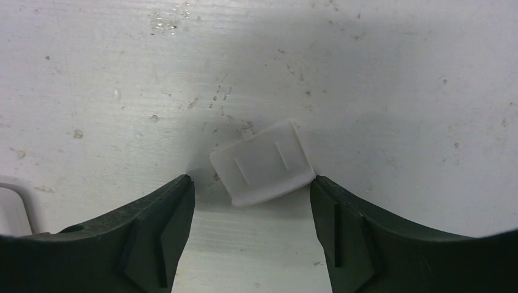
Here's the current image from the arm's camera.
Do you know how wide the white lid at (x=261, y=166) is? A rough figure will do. around 49 millimeters
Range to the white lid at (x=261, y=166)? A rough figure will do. around 147 millimeters
